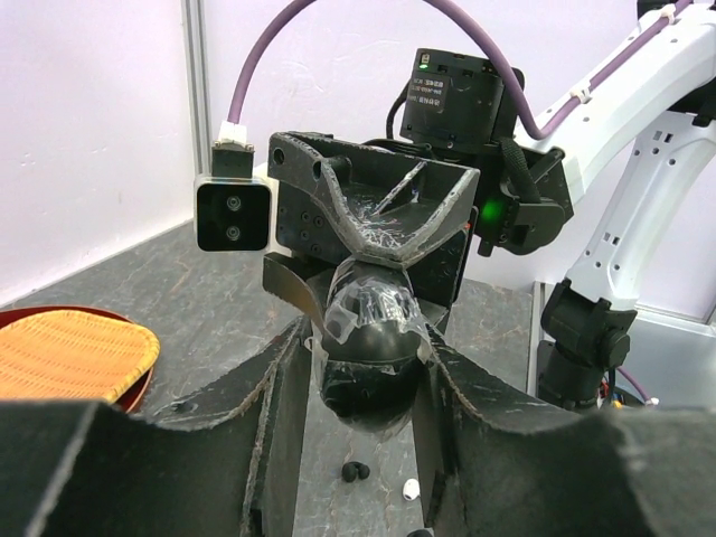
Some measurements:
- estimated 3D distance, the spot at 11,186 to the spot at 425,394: 29 inches
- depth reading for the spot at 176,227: 35 inches
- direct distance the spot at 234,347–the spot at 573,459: 23 inches
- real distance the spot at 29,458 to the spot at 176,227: 37 inches
